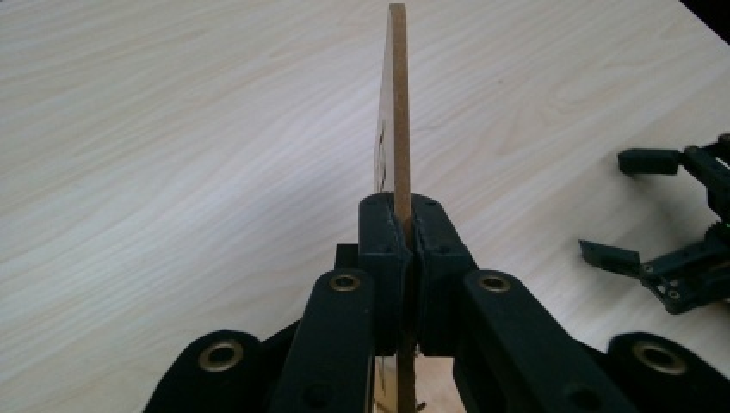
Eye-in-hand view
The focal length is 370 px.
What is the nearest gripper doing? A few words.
Holding a thin panel upright
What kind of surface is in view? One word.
Table
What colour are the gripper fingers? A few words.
Black
Looking at this photo, what's the depth of the point at 500,221? Measure in m. Round it.
~0.31 m.
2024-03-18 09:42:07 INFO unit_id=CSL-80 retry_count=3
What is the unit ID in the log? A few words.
CSL-80
